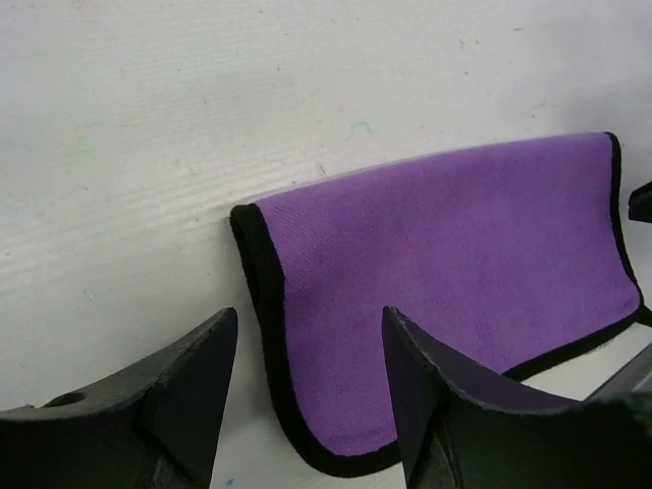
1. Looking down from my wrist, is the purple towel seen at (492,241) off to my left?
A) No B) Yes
A
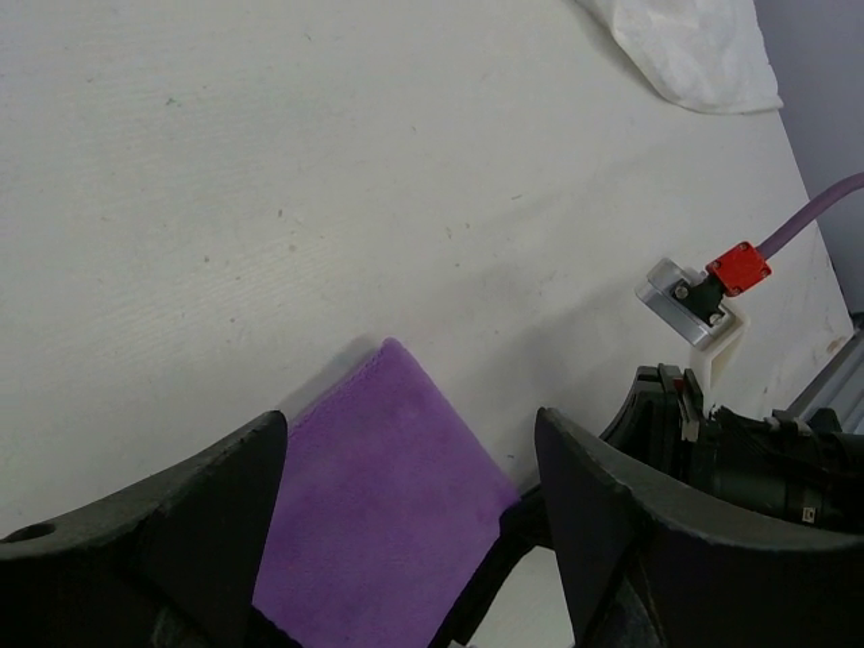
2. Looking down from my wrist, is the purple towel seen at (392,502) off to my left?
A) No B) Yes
B
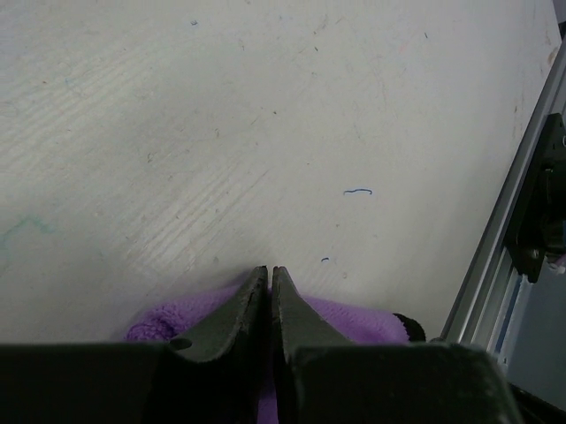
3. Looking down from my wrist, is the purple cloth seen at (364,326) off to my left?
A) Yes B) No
B
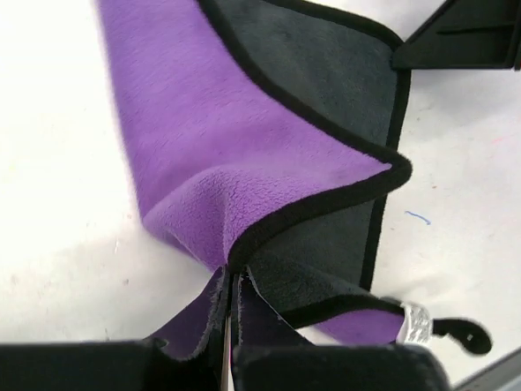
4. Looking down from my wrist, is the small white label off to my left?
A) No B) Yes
A
